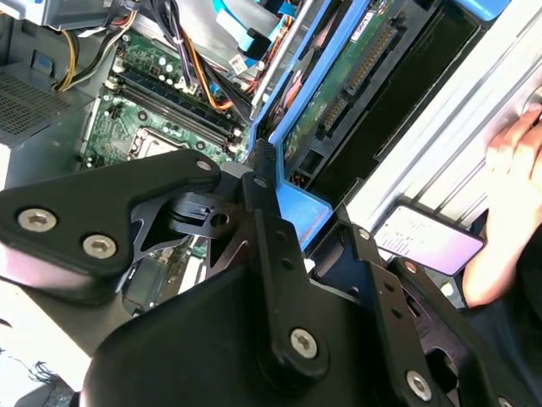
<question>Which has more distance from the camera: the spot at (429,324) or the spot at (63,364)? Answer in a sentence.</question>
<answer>I'd go with the spot at (429,324).</answer>
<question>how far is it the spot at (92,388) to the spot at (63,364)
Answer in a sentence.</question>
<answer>I get 0.018 meters.</answer>
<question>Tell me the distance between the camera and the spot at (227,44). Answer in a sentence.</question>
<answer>It's roughly 0.374 meters from the lens.</answer>
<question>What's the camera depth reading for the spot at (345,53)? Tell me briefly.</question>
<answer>Approximately 0.129 meters.</answer>
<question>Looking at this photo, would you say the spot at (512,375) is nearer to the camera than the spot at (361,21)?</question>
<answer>yes</answer>
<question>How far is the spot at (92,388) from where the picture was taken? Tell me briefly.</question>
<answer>0.050 meters or so.</answer>
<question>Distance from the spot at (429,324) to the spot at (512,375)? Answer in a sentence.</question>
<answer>It comes to 0.022 meters.</answer>
